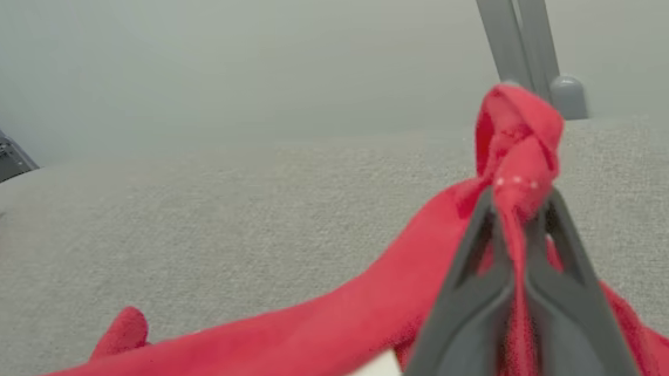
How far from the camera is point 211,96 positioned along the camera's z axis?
0.928 m

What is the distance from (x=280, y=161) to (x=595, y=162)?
0.811 ft

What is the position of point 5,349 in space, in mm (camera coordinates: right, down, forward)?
(-190, 96, 412)

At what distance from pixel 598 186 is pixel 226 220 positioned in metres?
0.247

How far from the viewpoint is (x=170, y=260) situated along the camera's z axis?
411 millimetres

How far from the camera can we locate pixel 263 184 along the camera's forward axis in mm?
450

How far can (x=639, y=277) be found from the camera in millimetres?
242

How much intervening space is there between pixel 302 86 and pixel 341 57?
8.8cm

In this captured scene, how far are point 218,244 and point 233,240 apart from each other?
0.011 meters

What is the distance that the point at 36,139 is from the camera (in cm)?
121.8

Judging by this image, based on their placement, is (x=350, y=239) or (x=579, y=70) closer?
(x=350, y=239)

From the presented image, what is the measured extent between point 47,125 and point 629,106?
994 millimetres

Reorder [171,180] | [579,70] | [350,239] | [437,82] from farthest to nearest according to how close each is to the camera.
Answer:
[437,82], [579,70], [171,180], [350,239]

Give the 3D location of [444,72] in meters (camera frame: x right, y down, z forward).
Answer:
(0.134, -0.144, 0.707)

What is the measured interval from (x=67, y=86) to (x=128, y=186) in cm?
60.1

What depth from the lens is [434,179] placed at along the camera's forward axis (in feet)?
1.201

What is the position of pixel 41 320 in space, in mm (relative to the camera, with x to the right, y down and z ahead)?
(-174, 81, 420)

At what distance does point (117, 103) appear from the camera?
1.038 m

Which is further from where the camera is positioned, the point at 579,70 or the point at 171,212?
the point at 579,70

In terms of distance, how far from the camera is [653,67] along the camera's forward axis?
1.860ft

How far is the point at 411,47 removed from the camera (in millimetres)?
705

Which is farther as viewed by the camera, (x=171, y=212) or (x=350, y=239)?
(x=171, y=212)

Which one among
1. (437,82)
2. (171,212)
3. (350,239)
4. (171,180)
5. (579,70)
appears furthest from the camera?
(437,82)
